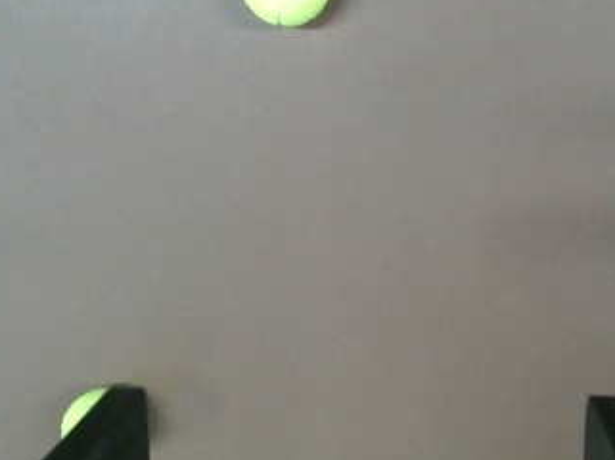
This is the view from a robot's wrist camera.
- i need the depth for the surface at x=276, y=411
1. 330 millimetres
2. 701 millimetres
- 2.
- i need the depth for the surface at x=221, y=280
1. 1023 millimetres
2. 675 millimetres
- 2.
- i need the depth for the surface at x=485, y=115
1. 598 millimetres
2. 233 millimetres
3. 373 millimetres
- 1.
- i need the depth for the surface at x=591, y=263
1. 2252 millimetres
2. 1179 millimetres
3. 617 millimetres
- 3.
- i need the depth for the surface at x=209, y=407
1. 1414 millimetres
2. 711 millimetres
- 2.
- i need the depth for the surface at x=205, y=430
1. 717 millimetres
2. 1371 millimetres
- 1.
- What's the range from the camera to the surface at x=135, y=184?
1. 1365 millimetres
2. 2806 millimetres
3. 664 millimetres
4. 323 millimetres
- 3.
